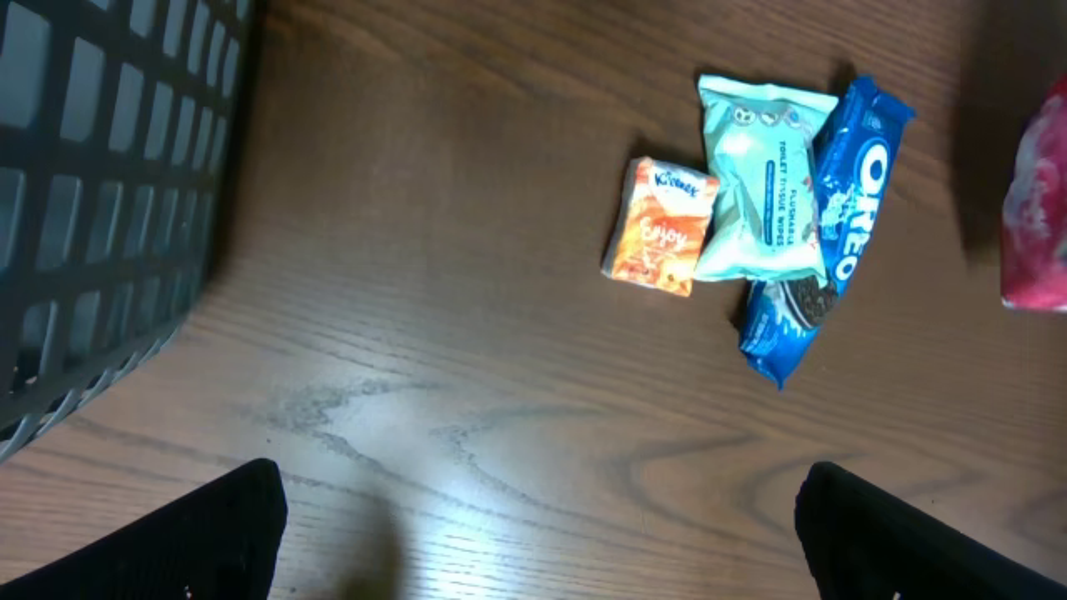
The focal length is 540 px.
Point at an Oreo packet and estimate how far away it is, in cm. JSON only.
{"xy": [791, 305], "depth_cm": 33.3}
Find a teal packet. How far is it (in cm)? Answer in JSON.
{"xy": [764, 119], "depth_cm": 31.0}
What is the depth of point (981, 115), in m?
0.371
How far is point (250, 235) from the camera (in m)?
0.307
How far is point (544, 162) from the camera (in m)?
0.327
